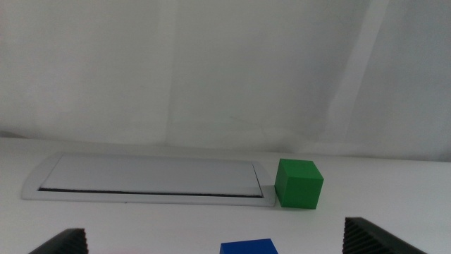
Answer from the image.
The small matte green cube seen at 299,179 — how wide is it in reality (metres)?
0.065 m, roughly.
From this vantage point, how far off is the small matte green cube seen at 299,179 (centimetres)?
The camera is 42.3 cm from the small matte green cube seen at 299,179.
